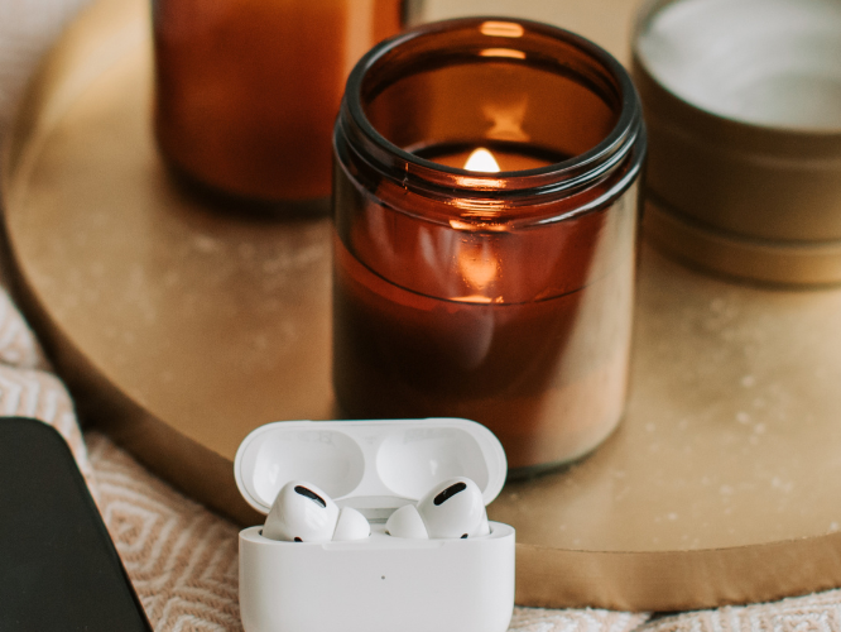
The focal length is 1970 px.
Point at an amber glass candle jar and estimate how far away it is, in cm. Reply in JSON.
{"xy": [488, 237], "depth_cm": 43.9}
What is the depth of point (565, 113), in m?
0.48
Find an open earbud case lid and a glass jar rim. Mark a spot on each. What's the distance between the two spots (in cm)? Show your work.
Open earbud case lid: at (369, 460), depth ≈ 45.1 cm
Glass jar rim: at (501, 181), depth ≈ 42.2 cm
Gap across the image ≈ 6.9 cm
Depth gap = 45.1 − 42.2 = 2.9 cm
Distance = √(gap across the image² + depth gap²) = √(6.9² + 2.9²) = 7.5 cm
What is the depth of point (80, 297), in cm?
55.5
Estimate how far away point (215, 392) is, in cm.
52.3
